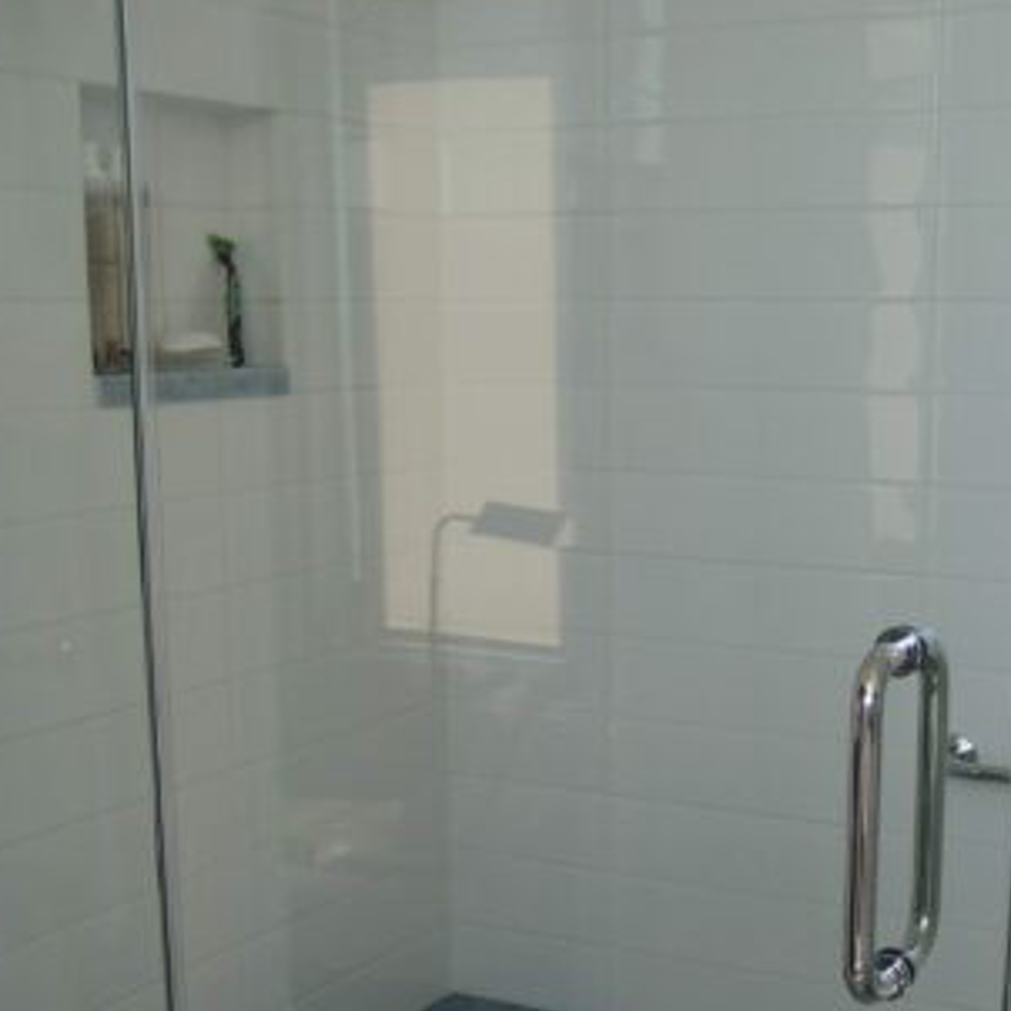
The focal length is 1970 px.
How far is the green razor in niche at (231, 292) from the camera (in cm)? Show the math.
Opposite edges: (219, 233), (244, 366)
True size ≈ 16.5 cm
Size in the image = √((244 - 219)² + (366 - 233)²) = 135 px
Depth = focal length · true size / size in the image = 1970 · 16.5 / 135 = 240.8 cm
